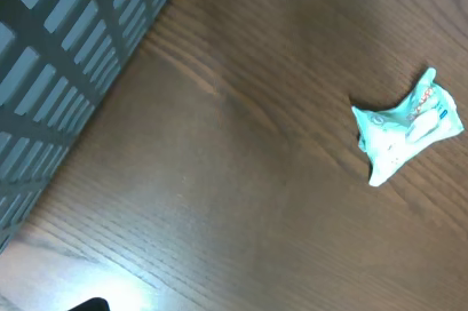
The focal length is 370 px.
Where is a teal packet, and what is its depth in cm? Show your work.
Location: (398, 130)
Edge pixels: (360, 148), (453, 101)
Size in pixels = √((453 − 360)² + (148 − 101)²) = 104 px
Real size ≈ 10.4 cm
Distance from the camera = focal length × real size ÷ size in pixels = 370 × 10.4 ÷ 104 = 37.0 cm
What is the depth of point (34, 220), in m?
0.316
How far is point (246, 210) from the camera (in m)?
0.358
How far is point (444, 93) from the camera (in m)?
0.373
